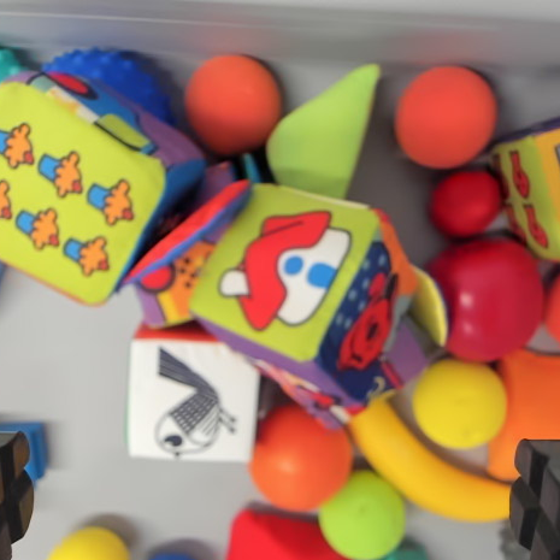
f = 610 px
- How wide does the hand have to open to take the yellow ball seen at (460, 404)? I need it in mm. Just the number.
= 60
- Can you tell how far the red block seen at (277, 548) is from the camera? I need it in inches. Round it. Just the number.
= 17
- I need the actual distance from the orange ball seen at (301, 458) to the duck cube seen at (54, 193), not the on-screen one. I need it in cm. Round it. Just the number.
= 22
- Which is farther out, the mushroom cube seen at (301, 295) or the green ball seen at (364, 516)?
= green ball
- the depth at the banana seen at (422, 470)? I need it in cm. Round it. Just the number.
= 42
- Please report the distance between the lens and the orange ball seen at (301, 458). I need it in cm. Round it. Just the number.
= 39
